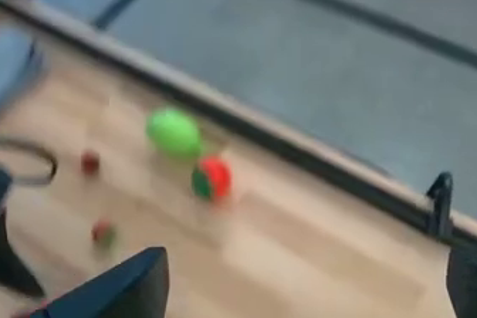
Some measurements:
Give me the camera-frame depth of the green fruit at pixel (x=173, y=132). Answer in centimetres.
53.2 cm.
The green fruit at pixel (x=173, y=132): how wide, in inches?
It measures about 2.4 in.
